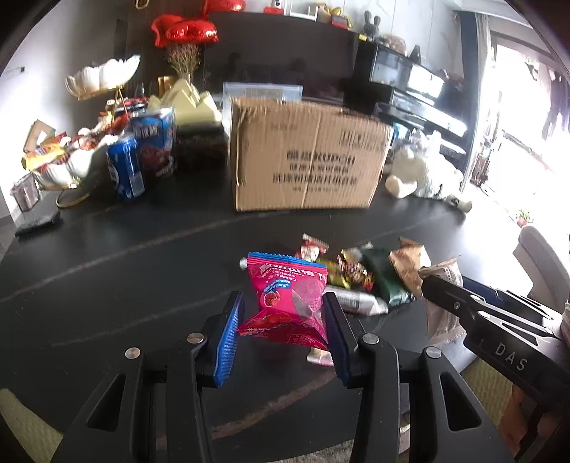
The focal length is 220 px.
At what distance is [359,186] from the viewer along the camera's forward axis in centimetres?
32.5

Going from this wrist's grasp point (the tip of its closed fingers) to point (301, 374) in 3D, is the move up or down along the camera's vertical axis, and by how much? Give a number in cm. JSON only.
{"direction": "down", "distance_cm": 8.0}

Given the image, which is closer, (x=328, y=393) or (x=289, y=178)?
(x=328, y=393)

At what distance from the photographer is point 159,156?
34.4 centimetres

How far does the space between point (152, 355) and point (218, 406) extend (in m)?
0.110

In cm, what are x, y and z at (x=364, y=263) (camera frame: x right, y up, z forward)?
(10.4, -2.7, 26.2)

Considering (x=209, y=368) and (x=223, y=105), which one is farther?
(x=223, y=105)

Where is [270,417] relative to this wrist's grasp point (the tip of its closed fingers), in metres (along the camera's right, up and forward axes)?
(-0.009, -0.105, 0.003)

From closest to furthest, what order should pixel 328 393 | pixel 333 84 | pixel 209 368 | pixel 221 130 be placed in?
pixel 209 368 → pixel 328 393 → pixel 221 130 → pixel 333 84

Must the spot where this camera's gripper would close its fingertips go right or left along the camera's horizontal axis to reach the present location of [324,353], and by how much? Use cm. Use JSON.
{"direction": "right", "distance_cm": 3.8}

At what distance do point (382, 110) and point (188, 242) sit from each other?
68.89 inches

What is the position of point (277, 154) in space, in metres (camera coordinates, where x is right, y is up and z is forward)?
(-0.006, 0.111, 0.261)

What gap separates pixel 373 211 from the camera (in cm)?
37.1

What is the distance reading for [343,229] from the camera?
0.319 m

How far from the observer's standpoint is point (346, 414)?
5.43 inches

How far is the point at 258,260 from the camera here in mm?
143

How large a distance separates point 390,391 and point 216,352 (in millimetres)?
60

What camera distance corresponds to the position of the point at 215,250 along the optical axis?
0.260 metres

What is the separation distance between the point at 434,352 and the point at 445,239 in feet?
1.284

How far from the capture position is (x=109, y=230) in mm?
259

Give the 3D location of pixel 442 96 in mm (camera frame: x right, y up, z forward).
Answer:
(1647, 1499, 1412)

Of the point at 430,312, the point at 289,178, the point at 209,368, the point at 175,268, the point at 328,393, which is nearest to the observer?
the point at 209,368

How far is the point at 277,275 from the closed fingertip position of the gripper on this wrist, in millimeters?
15

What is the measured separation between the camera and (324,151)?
0.888 feet

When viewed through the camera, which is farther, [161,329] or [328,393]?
[161,329]

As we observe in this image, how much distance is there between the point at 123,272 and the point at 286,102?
14.65 inches

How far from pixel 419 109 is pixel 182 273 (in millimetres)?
1926
